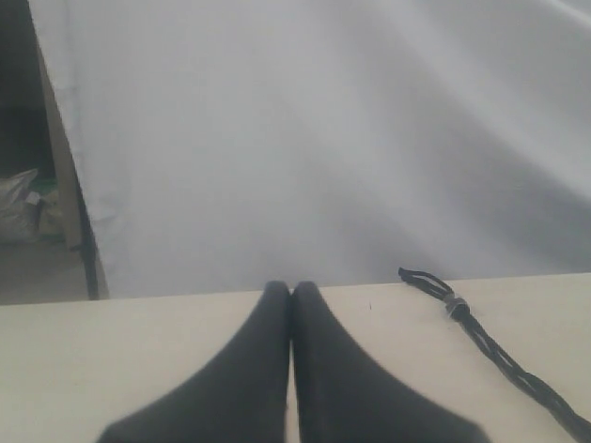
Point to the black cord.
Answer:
(507,361)

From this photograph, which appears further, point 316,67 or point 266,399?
point 316,67

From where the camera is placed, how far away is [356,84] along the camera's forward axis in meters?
0.759

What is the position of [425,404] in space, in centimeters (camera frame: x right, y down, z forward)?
(1.8, 2.5, 6.5)

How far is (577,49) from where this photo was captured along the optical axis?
760 mm

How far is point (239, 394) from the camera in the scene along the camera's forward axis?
6.7 centimetres

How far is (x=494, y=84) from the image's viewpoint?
0.772m

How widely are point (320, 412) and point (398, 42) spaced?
76.4 cm

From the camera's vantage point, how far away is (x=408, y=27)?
73.2 cm

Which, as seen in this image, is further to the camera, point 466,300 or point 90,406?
point 466,300

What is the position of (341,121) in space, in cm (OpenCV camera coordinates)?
(7.8, -17.0, 77.8)

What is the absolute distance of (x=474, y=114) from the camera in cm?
78.7

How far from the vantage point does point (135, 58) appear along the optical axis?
28.49 inches

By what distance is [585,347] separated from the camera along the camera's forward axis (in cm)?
56.5

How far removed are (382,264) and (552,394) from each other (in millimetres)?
437

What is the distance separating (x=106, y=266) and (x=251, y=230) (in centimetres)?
27.2

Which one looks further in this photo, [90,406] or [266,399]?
[90,406]

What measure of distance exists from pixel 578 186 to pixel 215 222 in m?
0.654
